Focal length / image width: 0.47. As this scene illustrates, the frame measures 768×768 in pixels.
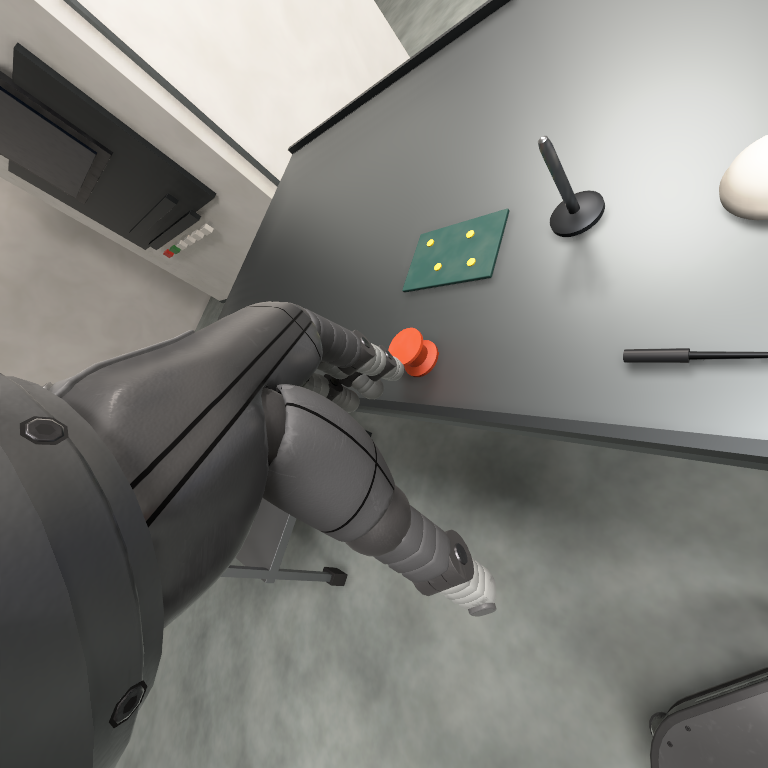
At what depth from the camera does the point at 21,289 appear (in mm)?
3475

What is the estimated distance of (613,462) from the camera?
1.197 m

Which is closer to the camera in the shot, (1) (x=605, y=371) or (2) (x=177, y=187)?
(1) (x=605, y=371)

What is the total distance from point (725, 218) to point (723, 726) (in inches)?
34.91

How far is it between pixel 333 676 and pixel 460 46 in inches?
86.65

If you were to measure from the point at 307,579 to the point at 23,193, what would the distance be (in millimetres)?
4308

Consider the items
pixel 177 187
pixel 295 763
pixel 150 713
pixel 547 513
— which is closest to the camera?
pixel 547 513

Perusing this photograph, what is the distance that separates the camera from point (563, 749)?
1017mm

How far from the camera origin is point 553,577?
1.183m

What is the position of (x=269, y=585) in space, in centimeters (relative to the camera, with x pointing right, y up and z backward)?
(-59.9, -105.4, -200.4)

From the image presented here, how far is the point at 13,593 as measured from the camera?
30mm

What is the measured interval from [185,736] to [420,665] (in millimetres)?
1559

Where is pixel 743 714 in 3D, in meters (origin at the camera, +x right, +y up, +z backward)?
(0.649, -0.597, -0.692)

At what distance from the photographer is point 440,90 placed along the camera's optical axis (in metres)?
1.020

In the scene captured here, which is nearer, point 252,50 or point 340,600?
point 340,600

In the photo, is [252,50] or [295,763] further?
[252,50]

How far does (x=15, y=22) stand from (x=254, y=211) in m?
1.005

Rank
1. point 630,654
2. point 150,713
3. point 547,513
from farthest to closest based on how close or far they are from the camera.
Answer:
point 150,713
point 547,513
point 630,654

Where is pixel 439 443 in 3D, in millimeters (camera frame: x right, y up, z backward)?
(239, -256, -1650)

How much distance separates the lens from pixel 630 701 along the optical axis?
96.9cm

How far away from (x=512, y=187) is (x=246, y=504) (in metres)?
0.782

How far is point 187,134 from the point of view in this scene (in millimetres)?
1666

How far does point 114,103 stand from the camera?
1623mm
